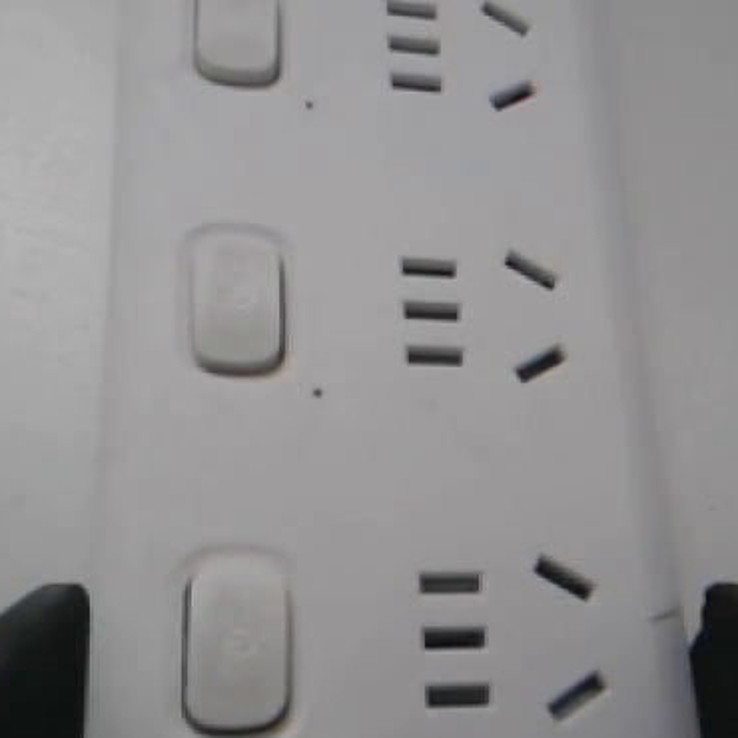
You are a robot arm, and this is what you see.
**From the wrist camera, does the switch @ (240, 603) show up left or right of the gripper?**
Left.

